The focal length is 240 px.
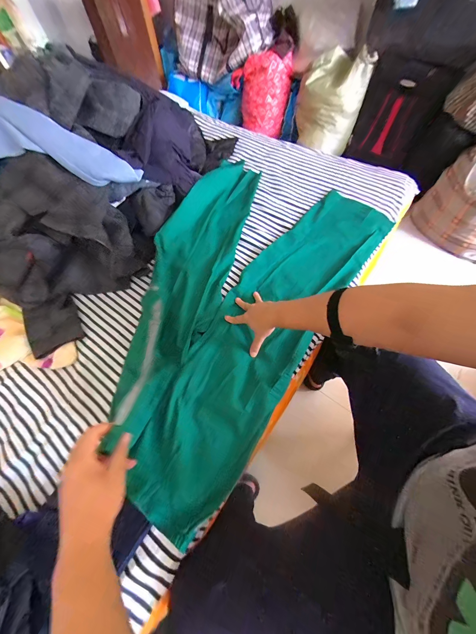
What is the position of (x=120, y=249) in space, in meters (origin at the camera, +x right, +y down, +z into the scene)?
(-0.318, -0.184, 0.644)

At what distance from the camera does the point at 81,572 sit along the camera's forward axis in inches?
9.48

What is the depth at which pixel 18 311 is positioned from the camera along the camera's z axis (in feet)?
2.207

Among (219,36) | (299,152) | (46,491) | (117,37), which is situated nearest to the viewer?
(46,491)

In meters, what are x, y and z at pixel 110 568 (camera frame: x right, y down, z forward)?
(-0.137, 0.272, 0.256)

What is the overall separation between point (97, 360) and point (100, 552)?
43.9 cm

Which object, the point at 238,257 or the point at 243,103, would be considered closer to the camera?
the point at 238,257

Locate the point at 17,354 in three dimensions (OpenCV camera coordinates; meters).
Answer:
(-0.585, 0.100, 0.629)

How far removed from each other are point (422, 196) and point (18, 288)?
1.704 metres

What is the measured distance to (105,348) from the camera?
62.9 cm

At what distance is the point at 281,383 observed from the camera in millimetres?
520

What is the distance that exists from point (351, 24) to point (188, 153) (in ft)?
3.389

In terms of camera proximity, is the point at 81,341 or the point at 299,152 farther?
the point at 299,152

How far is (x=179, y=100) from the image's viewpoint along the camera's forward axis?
3.268ft

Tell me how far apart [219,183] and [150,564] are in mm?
953

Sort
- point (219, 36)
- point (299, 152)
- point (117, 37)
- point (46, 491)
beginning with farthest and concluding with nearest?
point (117, 37) > point (219, 36) > point (299, 152) > point (46, 491)

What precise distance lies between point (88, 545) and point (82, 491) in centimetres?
5.6

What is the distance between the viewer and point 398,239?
129.3 centimetres

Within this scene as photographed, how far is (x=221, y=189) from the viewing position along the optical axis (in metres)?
0.773

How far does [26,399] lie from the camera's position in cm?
58.6

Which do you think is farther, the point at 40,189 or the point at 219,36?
the point at 219,36

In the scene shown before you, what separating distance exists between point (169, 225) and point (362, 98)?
137.6 cm

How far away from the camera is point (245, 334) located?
2.019 feet
